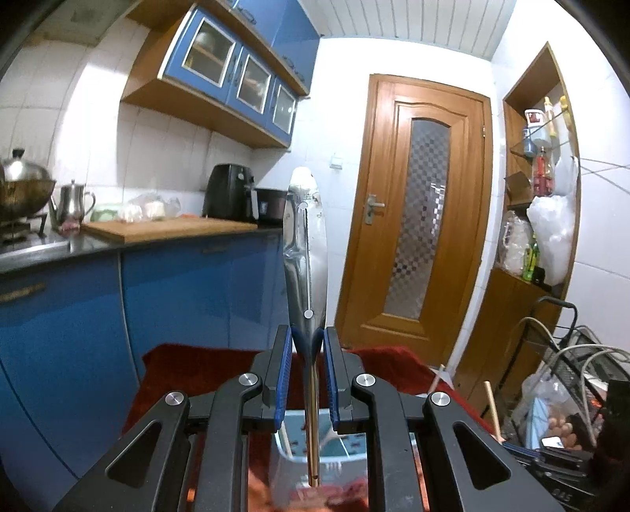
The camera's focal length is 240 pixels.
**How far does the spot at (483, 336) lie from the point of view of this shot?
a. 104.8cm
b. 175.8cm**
a

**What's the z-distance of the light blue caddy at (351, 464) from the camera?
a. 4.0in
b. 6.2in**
b

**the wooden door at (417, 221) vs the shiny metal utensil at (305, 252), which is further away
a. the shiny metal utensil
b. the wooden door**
b

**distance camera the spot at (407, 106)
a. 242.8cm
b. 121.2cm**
b

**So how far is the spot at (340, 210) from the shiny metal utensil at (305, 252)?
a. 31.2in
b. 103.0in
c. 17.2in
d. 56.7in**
d

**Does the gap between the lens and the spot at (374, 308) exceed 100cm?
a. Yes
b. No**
a

